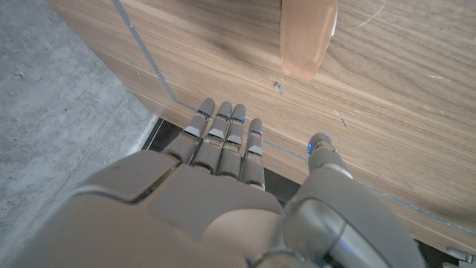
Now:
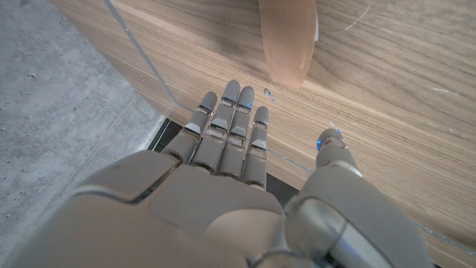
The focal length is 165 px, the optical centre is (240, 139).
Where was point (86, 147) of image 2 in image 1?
[78, 150]
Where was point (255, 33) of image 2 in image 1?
[273, 29]
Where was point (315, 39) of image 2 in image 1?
[332, 34]
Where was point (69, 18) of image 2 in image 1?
[60, 13]
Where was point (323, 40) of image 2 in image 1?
[339, 35]
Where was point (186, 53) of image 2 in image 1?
[195, 49]
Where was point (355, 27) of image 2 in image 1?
[369, 23]
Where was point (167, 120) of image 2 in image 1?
[160, 119]
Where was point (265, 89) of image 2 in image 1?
[275, 83]
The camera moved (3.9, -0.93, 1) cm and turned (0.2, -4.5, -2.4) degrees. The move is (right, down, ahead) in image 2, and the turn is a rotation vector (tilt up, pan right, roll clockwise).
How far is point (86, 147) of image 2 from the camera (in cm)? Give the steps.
Same point in image 1: (78, 150)
Lens distortion: small
Corrected for the turn = (78, 150) rotated by (-0.2, 4.5, 2.4) degrees = (101, 144)
Shift in x = 101 - 86 = 15 px
Pixels from centre = 101 - 240 = -139 px
Depth = (focal length · move right - pixels from centre · move ahead) / shift = (165 · 3.9 - (-139) · 1) / 15 = (643.5 - (-139)) / 15 = 782.5 / 15 = 52.2 cm
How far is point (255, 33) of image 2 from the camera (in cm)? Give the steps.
Same point in image 1: (273, 29)
Lens distortion: small, but non-square pixels can throw off triangulation
Depth by eye ≈ 16.5 cm
